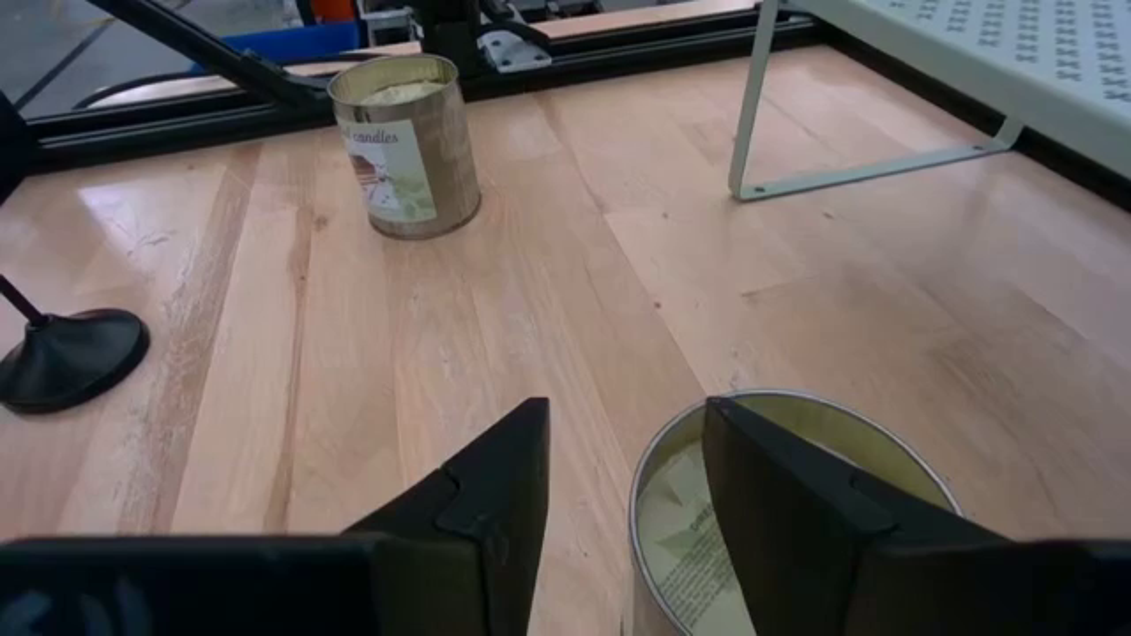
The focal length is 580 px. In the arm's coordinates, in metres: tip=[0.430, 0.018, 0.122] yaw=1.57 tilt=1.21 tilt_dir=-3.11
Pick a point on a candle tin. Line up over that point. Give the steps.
Candle tin: at (686, 530)
Where the gripper would land: (627, 507)
Gap right in the image ≈ 0.015 m
Gap up in the image ≈ 0.004 m
Image right, in the arm's axes = (cos(yaw), sin(yaw)) = (cos(1.57), sin(1.57)) = (0.001, 1.000)
Image up, in the arm's axes = (-sin(yaw), cos(yaw)) = (-1.000, 0.001)
Move = gap right × image right + gap up × image up = 0.015 × (0.001, 1.000) + 0.004 × (-1.000, 0.001) = (-0.004, 0.015) m
New position = tip + move = (0.430, 0.018) + (-0.004, 0.015) = (0.426, 0.033) m
Distance to move = √((-0.004)² + 0.015²) = 0.016 m
Lined up before moving (within 0.02 m)? 0.016 < 0.02, so yes
